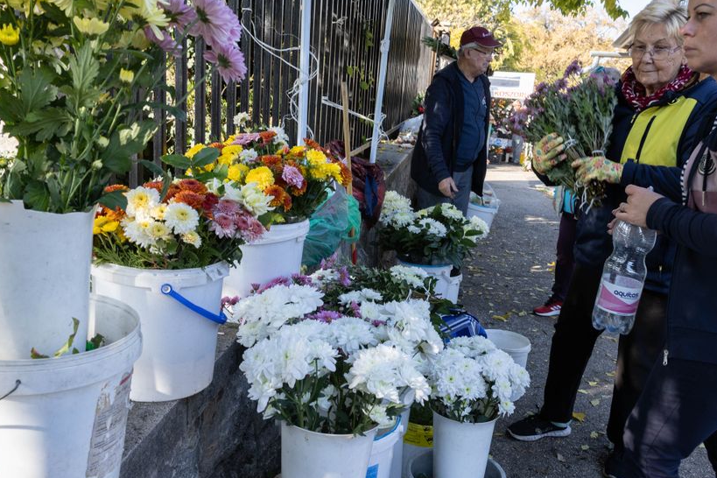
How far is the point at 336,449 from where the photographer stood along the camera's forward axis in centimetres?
194

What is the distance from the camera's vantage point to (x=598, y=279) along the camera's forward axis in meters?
2.99

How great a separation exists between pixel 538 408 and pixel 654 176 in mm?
1840

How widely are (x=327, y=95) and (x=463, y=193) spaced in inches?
53.8

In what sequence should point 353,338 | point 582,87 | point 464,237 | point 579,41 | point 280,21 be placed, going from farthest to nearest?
point 579,41
point 464,237
point 280,21
point 582,87
point 353,338

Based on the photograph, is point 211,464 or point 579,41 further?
point 579,41

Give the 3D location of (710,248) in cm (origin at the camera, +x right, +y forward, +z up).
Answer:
(96, 177, -2)

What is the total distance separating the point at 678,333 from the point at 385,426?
35.6 inches

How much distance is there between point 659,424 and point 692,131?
3.79 ft

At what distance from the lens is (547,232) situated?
931 cm

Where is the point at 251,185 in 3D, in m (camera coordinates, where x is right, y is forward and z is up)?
(-0.34, 2.14, 0.17)

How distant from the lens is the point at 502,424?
3.68 m

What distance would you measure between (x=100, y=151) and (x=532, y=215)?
978cm

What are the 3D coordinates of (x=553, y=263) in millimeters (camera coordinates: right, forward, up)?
(2220, 7486, -283)

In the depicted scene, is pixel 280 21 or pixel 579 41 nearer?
pixel 280 21

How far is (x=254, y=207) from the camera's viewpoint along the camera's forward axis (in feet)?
6.90

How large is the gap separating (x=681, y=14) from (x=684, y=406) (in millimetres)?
1627

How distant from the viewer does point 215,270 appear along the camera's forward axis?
1.98 meters

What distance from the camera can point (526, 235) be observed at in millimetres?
8904

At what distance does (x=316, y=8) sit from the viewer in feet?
15.2

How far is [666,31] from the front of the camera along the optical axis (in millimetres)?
2644

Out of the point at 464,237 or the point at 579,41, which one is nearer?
the point at 464,237

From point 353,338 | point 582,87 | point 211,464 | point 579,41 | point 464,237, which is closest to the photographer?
point 353,338
